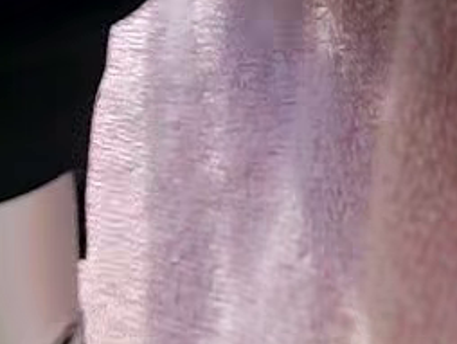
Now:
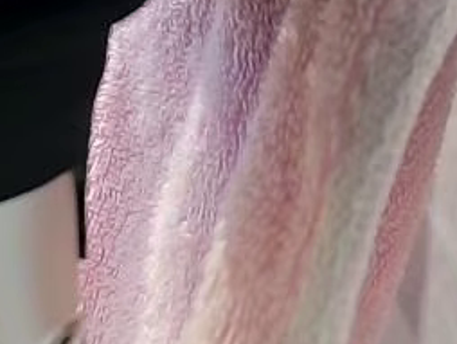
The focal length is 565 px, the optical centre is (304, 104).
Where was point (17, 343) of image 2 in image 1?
on the gripper
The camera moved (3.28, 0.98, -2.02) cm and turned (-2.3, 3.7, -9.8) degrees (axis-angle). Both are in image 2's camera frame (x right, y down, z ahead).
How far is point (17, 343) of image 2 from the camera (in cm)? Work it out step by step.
Match in image 1: it moves with the camera, so can't triangulate
Estimated depth ≈ 7.4 cm
